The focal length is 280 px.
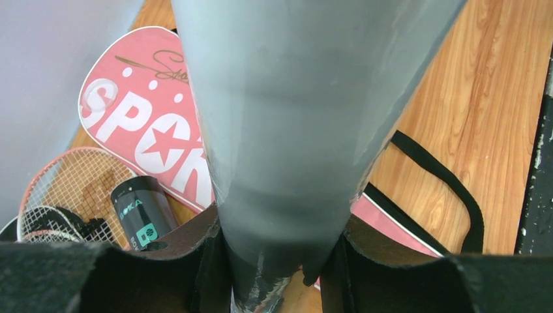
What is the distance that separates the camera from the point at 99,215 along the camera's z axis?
446 mm

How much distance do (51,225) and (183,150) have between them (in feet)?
0.821

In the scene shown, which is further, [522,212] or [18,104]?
[18,104]

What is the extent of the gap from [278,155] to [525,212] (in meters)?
0.344

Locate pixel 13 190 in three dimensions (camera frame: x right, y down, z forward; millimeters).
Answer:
(-486, 57, 506)

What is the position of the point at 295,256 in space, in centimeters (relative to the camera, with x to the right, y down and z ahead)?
(0.4, 3.0, 8.7)

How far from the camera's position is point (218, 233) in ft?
0.317

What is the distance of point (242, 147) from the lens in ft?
0.203

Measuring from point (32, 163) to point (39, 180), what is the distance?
0.050m

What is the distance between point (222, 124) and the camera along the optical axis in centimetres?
6.1

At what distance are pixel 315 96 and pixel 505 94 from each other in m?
0.383

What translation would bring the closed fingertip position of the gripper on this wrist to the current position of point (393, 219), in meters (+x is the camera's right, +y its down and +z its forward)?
(0.125, 0.049, 0.161)

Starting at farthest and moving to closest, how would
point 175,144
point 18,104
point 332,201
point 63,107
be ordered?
point 63,107
point 18,104
point 175,144
point 332,201

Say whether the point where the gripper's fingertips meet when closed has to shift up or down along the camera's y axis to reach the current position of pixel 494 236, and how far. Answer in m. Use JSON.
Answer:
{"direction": "down", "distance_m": 0.063}

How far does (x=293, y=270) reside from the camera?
0.308 ft

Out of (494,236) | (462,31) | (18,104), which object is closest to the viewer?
(494,236)

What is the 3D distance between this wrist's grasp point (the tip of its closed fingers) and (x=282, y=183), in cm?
8.4

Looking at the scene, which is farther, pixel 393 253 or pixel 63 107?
pixel 63 107

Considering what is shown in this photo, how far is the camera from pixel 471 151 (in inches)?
12.63

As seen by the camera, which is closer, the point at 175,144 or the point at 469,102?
the point at 469,102

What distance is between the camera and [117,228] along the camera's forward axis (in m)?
0.429

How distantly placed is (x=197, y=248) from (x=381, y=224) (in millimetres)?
59

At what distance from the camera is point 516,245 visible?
282mm

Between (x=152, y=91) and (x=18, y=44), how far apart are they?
0.221m

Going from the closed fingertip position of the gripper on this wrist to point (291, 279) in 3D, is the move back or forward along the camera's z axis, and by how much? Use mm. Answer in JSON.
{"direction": "back", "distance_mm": 51}

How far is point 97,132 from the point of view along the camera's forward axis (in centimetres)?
49.0

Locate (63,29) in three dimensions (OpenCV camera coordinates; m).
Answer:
(-0.399, -0.238, 0.510)
